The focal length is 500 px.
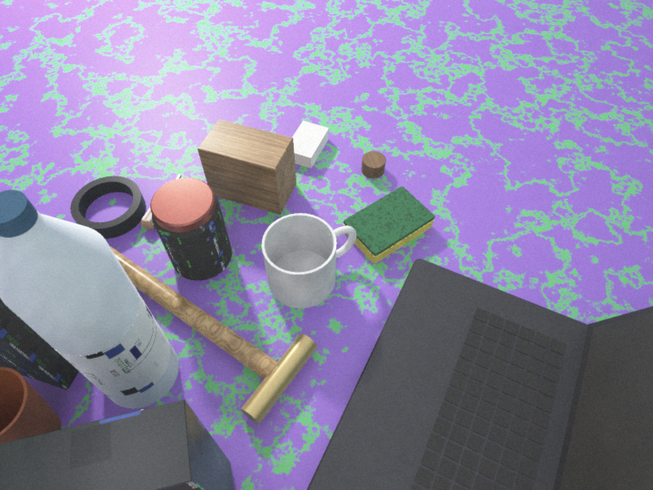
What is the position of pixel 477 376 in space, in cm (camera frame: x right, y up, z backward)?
(17.5, -15.3, -58.1)

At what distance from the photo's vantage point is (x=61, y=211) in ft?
2.42

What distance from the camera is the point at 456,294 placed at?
644 millimetres

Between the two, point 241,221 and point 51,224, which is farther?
point 241,221

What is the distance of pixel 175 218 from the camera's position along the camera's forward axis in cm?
57.4

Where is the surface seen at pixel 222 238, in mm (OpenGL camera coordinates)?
(-132, 9, -632)

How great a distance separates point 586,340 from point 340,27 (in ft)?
2.44

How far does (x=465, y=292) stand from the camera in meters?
0.65

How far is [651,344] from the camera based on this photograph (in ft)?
1.70

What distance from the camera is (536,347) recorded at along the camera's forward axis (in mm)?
602

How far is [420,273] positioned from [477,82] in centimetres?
44.1

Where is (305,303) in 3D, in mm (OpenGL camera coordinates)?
(-26, -74, -636)

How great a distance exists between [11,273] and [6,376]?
197mm

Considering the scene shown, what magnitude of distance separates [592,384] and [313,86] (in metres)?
0.65

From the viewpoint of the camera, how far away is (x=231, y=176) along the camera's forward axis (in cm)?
69.9

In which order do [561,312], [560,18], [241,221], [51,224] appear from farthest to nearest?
1. [560,18]
2. [241,221]
3. [561,312]
4. [51,224]

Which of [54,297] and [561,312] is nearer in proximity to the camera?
[54,297]

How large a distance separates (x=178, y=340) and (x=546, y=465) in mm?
441

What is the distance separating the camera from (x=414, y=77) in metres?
0.92

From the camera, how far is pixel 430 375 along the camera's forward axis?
583 mm

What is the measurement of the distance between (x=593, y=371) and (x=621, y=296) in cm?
14.6

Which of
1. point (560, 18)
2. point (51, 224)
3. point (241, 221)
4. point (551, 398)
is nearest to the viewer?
point (51, 224)

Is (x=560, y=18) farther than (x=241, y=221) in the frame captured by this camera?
Yes
